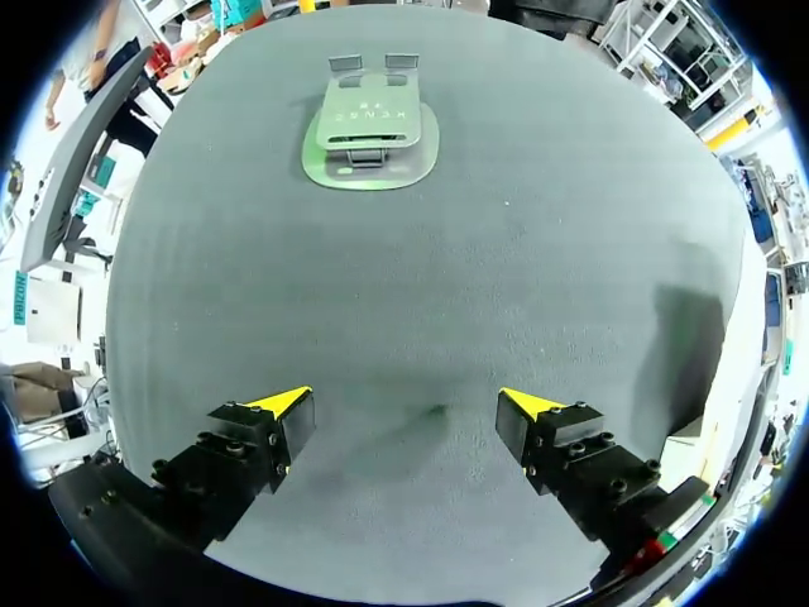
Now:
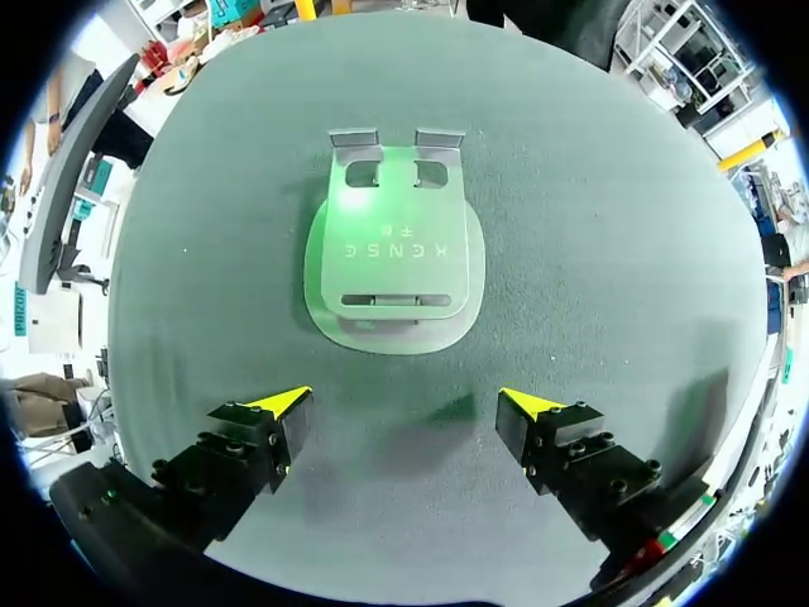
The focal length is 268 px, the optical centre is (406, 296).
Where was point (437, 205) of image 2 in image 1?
[399, 93]
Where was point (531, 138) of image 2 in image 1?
[479, 72]
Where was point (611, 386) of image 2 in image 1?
[578, 246]
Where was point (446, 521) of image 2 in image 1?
[422, 383]
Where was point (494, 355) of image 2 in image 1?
[451, 194]
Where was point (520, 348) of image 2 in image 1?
[474, 191]
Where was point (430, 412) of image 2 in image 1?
[396, 238]
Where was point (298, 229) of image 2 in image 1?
[302, 123]
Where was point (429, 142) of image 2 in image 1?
[395, 63]
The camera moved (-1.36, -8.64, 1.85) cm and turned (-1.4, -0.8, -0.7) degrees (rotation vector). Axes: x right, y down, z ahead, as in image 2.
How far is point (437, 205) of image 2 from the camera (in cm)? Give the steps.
In image 1: (399, 93)
Lens distortion: too large to triangulate
Depth by eye ≈ 10.4 cm
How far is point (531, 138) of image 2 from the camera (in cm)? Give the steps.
In image 1: (479, 72)
Lens distortion: too large to triangulate
Depth by eye ≈ 12.9 cm
